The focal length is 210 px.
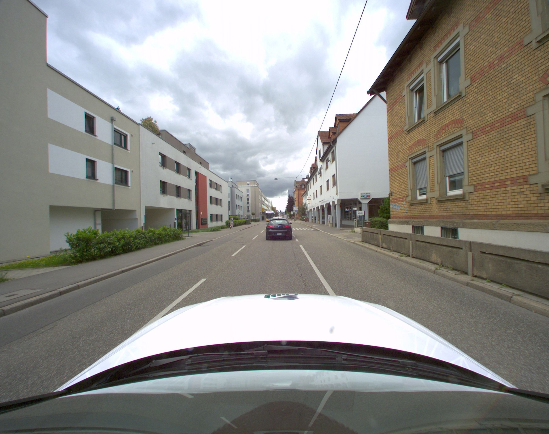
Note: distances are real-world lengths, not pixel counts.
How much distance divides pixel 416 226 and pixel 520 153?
4.62 m

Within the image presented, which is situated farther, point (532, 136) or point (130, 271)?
point (130, 271)

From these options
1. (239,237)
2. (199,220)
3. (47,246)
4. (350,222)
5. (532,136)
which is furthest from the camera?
(199,220)

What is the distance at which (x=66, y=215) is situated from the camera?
12.7 m

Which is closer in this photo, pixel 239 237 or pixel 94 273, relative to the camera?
pixel 94 273

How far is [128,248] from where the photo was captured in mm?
9738

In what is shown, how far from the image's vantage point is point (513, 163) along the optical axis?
17.4ft

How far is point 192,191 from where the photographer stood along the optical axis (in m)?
27.8

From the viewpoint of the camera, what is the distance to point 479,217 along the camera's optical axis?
6255 millimetres

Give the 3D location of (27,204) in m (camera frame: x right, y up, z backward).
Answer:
(-11.87, 0.52, -9.72)

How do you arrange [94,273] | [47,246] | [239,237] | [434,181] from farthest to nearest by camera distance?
1. [239,237]
2. [47,246]
3. [434,181]
4. [94,273]

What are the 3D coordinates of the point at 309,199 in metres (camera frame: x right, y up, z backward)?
(6.44, 3.21, -42.25)

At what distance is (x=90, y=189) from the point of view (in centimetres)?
1300

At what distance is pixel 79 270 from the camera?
6150mm

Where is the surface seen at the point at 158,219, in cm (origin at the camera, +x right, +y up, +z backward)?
(-1344, -39, -2311)

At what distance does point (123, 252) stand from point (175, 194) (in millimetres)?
15011

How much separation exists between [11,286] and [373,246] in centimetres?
1149

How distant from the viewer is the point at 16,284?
4950 mm

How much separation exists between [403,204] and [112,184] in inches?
732

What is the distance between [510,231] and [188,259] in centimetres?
1009

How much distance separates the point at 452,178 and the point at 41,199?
1858cm

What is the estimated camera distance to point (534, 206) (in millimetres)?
4898

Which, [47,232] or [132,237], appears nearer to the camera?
[132,237]
